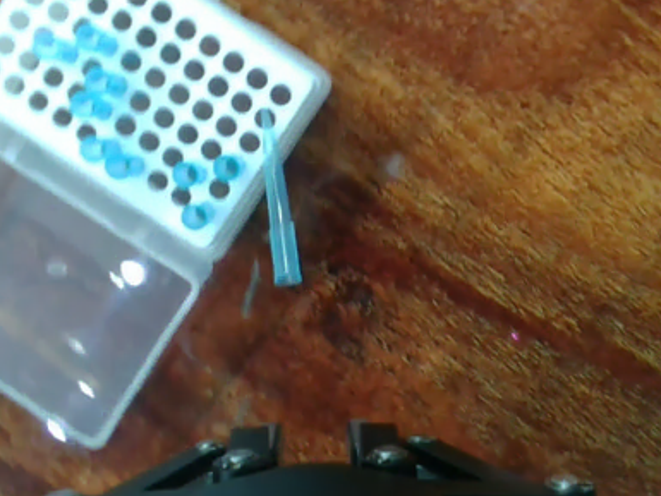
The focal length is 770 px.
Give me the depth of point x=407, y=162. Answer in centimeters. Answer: 32.3 centimeters.
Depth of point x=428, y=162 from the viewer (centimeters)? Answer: I'd estimate 32.3 centimeters.
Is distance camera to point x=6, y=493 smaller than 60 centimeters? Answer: Yes.
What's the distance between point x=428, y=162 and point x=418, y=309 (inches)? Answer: About 2.5 inches apart.
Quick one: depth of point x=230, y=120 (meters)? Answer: Close to 0.283 meters.
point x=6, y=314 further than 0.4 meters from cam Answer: No.
